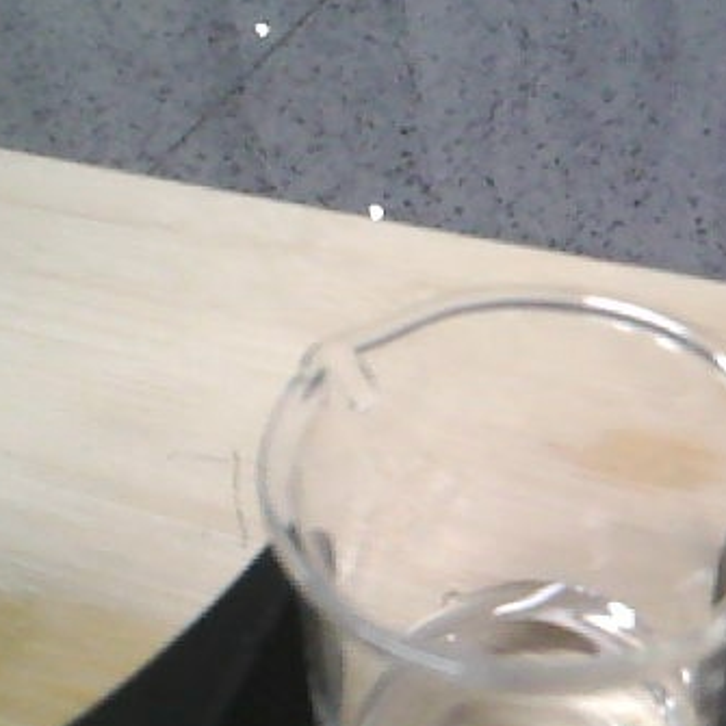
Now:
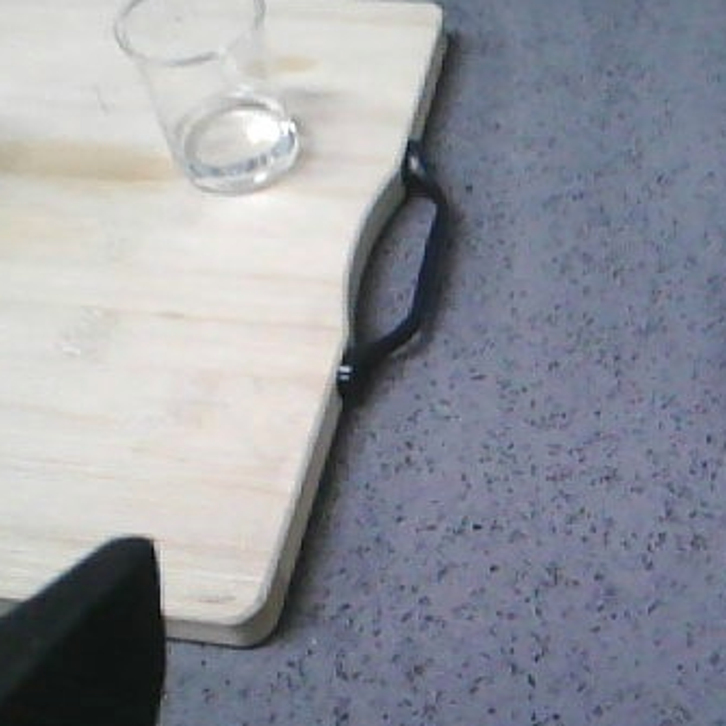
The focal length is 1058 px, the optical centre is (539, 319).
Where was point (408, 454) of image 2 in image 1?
out of view
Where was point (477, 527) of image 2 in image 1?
out of view
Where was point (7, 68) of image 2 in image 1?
[68, 378]
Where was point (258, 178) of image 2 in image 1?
out of view
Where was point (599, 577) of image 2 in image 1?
out of view
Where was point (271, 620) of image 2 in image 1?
out of view
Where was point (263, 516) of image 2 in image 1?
out of view
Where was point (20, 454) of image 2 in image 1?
out of view
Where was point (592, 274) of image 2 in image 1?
out of view
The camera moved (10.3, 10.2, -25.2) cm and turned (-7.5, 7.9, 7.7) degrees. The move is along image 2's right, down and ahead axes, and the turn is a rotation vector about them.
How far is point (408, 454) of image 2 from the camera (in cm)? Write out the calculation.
Match in image 1: out of view, so can't triangulate
Depth ~ 33.4 cm
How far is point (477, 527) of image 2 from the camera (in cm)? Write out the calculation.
Match in image 1: out of view, so can't triangulate
Depth ~ 31.8 cm
